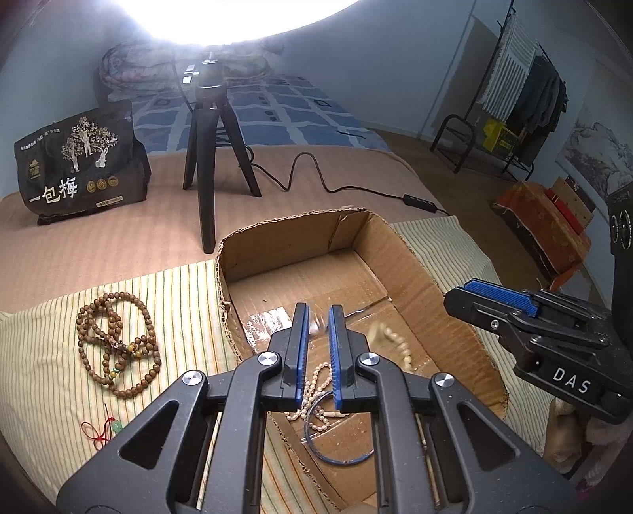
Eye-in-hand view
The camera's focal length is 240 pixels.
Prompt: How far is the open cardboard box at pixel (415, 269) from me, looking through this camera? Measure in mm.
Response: 226 millimetres

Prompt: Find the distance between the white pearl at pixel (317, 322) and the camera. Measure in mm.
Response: 220 millimetres

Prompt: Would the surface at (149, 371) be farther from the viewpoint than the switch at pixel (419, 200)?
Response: No

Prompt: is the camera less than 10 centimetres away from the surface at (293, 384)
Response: Yes

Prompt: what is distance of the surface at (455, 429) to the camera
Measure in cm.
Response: 4.5 centimetres

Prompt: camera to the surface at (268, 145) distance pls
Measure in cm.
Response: 44.9 centimetres

